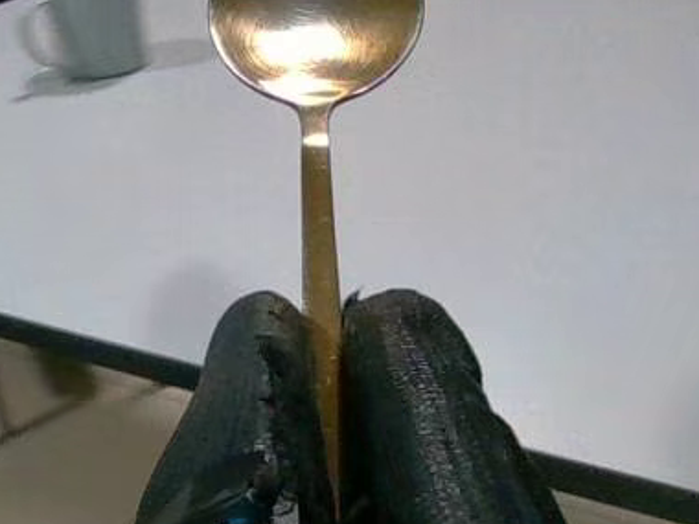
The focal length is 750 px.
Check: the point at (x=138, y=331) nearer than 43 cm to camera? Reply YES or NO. YES
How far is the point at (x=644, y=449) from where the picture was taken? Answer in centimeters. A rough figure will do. 25 cm
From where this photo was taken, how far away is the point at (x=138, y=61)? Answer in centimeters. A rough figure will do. 59 cm
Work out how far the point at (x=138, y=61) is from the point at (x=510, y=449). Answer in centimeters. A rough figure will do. 58 cm
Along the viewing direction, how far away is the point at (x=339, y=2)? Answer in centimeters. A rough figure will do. 14 cm
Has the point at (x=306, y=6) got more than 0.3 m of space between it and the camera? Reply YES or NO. NO
